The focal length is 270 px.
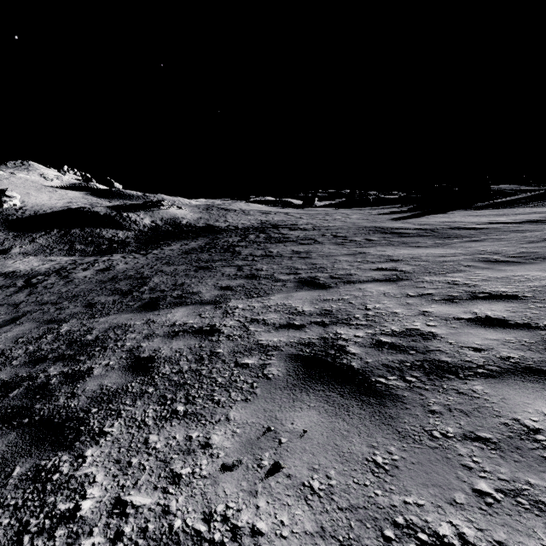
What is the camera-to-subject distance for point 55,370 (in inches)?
154

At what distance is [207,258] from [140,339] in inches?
366

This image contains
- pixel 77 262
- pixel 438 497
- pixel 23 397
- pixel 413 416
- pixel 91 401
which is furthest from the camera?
pixel 77 262

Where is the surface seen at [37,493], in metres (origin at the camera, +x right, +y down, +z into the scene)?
(-1.48, 1.39, 1.72)

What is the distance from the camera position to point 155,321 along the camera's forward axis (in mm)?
5535

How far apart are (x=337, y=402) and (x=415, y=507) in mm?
882

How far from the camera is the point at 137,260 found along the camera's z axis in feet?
53.0

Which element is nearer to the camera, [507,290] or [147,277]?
[507,290]

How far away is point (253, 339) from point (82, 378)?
2225 millimetres

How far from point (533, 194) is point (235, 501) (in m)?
42.6

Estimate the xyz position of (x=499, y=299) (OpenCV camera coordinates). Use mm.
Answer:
(3012, 357, 3631)

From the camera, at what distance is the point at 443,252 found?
8328 mm

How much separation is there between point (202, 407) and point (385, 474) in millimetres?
1533

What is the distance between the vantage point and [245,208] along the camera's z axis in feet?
176

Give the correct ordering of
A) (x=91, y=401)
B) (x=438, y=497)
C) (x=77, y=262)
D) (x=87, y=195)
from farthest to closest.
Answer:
(x=87, y=195), (x=77, y=262), (x=91, y=401), (x=438, y=497)

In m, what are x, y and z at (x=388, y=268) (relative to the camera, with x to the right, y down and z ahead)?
(2.99, -0.12, 7.05)

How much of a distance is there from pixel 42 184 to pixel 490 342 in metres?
89.3

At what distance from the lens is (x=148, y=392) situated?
281 cm

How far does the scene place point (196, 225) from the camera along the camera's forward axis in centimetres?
3453

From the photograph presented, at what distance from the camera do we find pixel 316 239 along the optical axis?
1582 cm

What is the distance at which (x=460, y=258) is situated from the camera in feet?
22.8

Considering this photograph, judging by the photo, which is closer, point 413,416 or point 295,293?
point 413,416

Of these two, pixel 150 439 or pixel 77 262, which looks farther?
pixel 77 262
